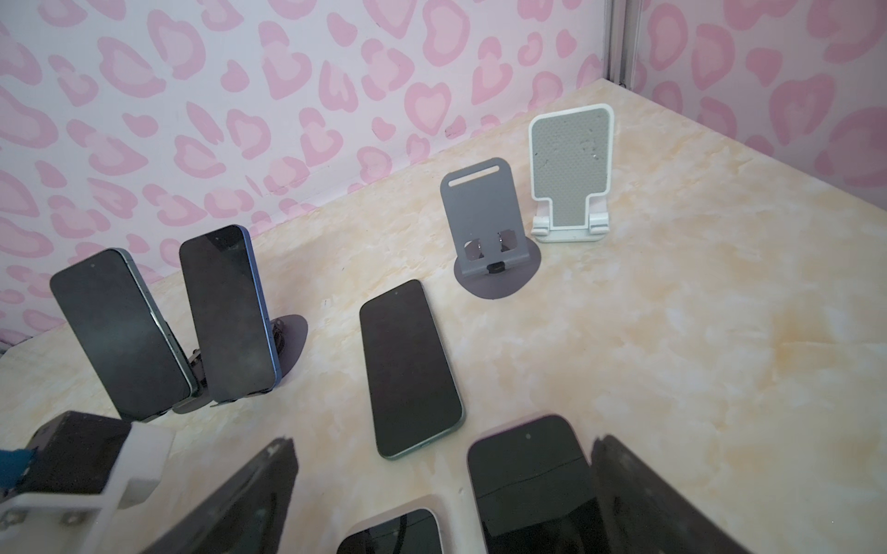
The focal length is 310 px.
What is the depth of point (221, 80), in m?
0.412
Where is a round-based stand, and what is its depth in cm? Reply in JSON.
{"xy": [292, 330], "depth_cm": 34.6}
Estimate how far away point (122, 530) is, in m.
0.262
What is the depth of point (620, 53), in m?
0.467
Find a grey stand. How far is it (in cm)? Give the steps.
Location: (490, 225)
Opposite edges: (453, 243), (521, 219)
Apparent size = √((521 − 453)² + (243 − 219)²) = 72 px
True size ≈ 5.8 cm
Distance from the camera = focal length × true size / apparent size = 310 × 5.8 / 72 = 25.0 cm
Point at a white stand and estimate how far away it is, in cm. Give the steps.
Location: (571, 172)
Opposite edges: (531, 174), (610, 172)
Apparent size = √((610 − 531)² + (174 − 172)²) = 79 px
True size ≈ 6.5 cm
Distance from the camera = focal length × true size / apparent size = 310 × 6.5 / 79 = 25.5 cm
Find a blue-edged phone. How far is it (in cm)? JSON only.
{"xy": [225, 312], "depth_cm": 28.6}
